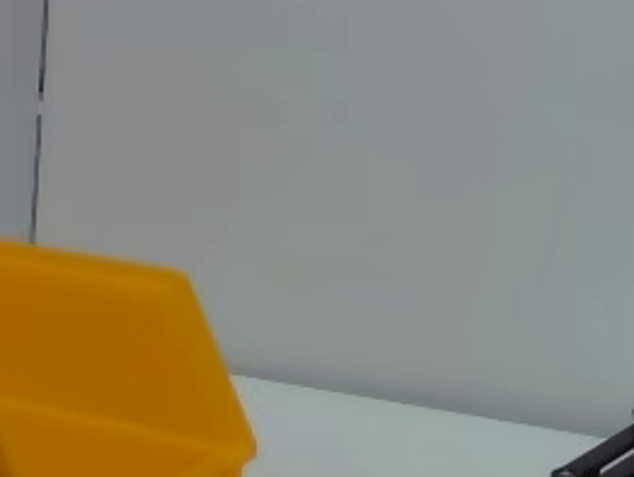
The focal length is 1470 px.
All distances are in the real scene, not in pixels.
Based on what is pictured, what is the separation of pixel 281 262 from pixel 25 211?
0.538 feet

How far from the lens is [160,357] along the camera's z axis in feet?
1.759

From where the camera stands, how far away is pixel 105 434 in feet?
1.782

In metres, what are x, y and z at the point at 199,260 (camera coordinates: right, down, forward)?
(-0.071, 0.013, 0.885)

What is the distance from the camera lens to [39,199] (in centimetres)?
90.5

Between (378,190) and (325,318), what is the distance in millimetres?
83

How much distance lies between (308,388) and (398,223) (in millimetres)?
110

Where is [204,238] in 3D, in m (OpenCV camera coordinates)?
(-0.068, 0.000, 0.882)

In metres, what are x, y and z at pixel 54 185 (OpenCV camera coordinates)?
(-0.162, -0.033, 0.901)

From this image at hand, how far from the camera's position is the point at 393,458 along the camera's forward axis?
74.3cm

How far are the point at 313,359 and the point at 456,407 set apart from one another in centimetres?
8.9

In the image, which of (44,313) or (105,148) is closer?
(44,313)

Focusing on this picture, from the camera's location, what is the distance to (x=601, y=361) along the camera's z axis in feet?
2.742

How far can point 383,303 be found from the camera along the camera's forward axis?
33.88 inches

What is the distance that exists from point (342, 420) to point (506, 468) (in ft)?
0.337

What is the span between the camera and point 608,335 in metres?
0.833

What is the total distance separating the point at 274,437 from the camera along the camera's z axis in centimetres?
76.1

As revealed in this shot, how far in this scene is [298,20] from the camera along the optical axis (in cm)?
85.1

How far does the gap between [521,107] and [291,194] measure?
14.2cm

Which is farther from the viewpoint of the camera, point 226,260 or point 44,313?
point 226,260

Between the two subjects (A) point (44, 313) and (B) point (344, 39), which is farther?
(B) point (344, 39)
